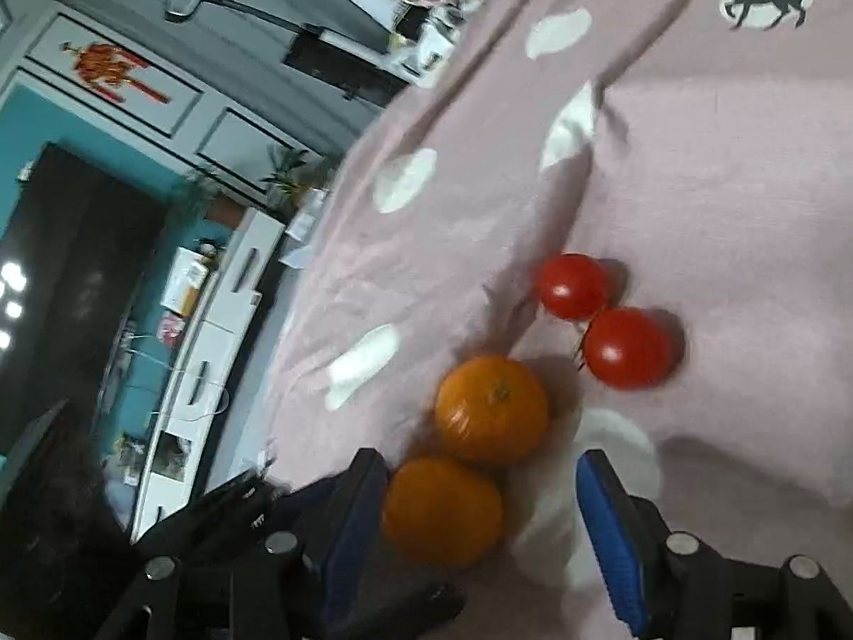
### Any idea how wide the red fruit at (573, 287) is?
about 3.1 cm

### Tell me which of the red fruit at (573, 287) and the orange fruit at (444, 514) sits nearer to the lens.
the orange fruit

### Distance of the pink spotted cloth at (825, 188) from the lens?
about 11.5 cm

